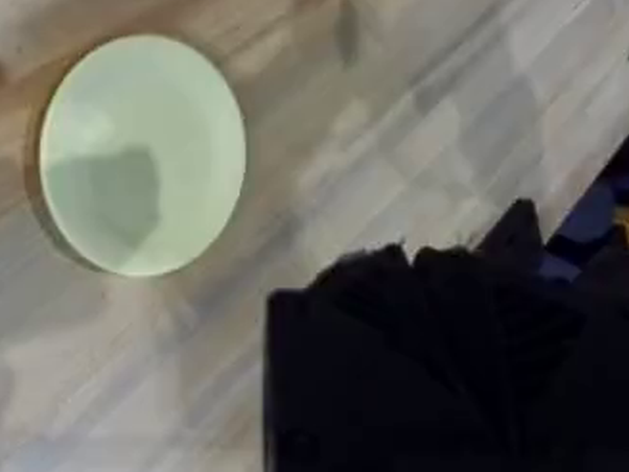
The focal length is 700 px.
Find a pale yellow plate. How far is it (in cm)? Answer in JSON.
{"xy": [142, 152], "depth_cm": 33.3}
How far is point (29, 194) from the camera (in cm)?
30.2
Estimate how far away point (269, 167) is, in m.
0.395
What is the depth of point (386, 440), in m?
0.126
